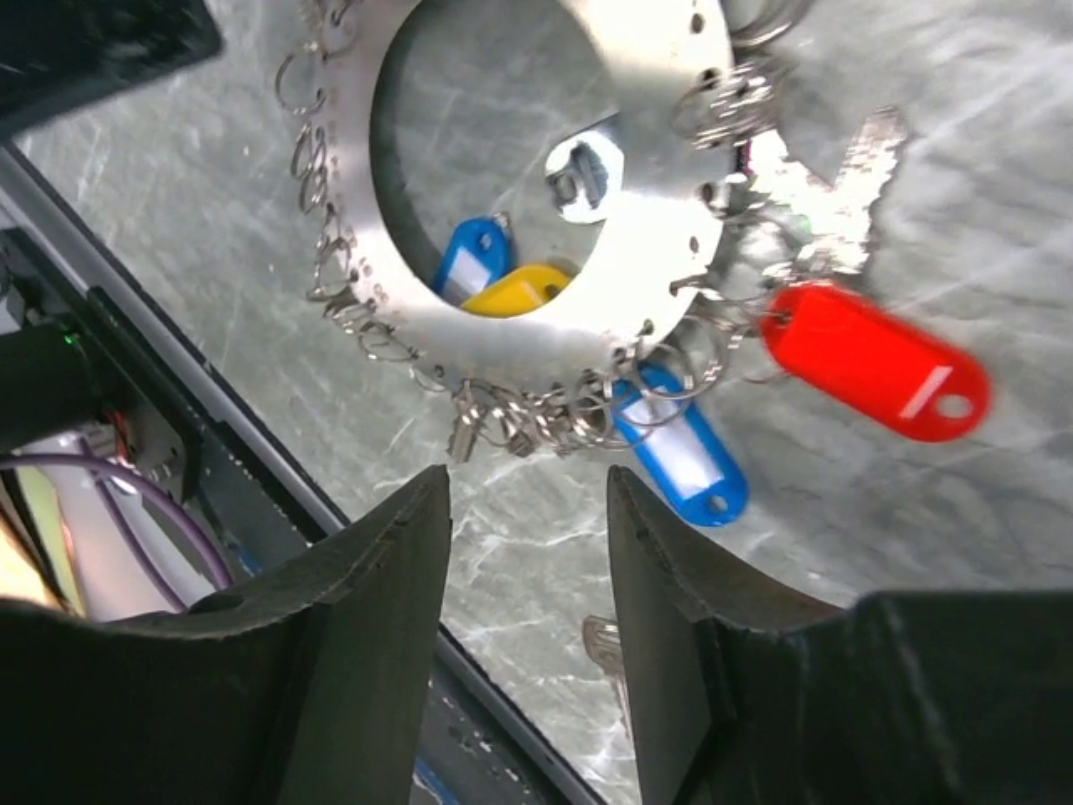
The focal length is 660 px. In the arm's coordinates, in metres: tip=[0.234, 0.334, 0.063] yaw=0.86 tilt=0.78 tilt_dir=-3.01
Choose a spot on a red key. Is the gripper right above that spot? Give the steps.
Red key: at (907, 378)
Going straight down, the gripper lands at: (622, 419)
Gap right in the picture ≈ 0.066 m
Gap up in the picture ≈ 0.026 m
Picture right, in the arm's axes = (cos(yaw), sin(yaw)) = (cos(0.86), sin(0.86)) = (0.652, 0.758)
Picture up, in the arm's axes = (-sin(yaw), cos(yaw)) = (-0.758, 0.652)
Move = gap right × picture right + gap up × picture up = 0.066 × (0.652, 0.758) + 0.026 × (-0.758, 0.652) = (0.023, 0.067) m
New position = tip + move = (0.234, 0.334) + (0.023, 0.067) = (0.257, 0.401) m
Length of the move = √(0.023² + 0.067²) = 0.071 m
Lined up (within 0.02 m)? 0.071 ≥ 0.02, so no
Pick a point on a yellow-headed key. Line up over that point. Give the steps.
Yellow-headed key: at (527, 289)
Going straight down, the gripper lands at: (622, 419)
Gap right in the picture ≈ -0.029 m
Gap up in the picture ≈ 0.033 m
Picture right, in the arm's axes = (cos(yaw), sin(yaw)) = (cos(0.86), sin(0.86)) = (0.652, 0.758)
Picture up, in the arm's axes = (-sin(yaw), cos(yaw)) = (-0.758, 0.652)
Move = gap right × picture right + gap up × picture up = -0.029 × (0.652, 0.758) + 0.033 × (-0.758, 0.652) = (-0.044, 0.000) m
New position = tip + move = (0.234, 0.334) + (-0.044, 0.000) = (0.190, 0.334) m
Length of the move = √((-0.044)² + 0.000²) = 0.044 m
Lined up to begin with (within 0.02 m)? 0.044 ≥ 0.02, so no
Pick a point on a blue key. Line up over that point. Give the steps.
Blue key: at (694, 470)
Going straight down, the gripper lands at: (622, 419)
Gap right in the picture ≈ 0.021 m
Gap up in the picture ≈ -0.011 m
Picture right, in the arm's axes = (cos(yaw), sin(yaw)) = (cos(0.86), sin(0.86)) = (0.652, 0.758)
Picture up, in the arm's axes = (-sin(yaw), cos(yaw)) = (-0.758, 0.652)
Move = gap right × picture right + gap up × picture up = 0.021 × (0.652, 0.758) + (-0.011) × (-0.758, 0.652) = (0.022, 0.009) m
New position = tip + move = (0.234, 0.334) + (0.022, 0.009) = (0.256, 0.343) m
Length of the move = √(0.022² + 0.009²) = 0.024 m
Lined up to begin with (within 0.02 m)? 0.024 ≥ 0.02, so no
